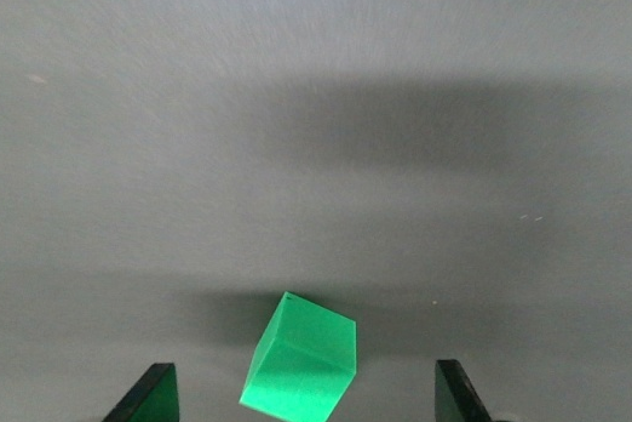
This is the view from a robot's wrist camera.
Question: Measured only along the gripper's pointing direction, how far away from the fingertips is the green cube, in m?
Answer: 0.009 m

Question: how much to move the arm left or right and up or down so it lines up with the green cube
Give it in m.
Answer: left: 0.002 m; up: 0.008 m

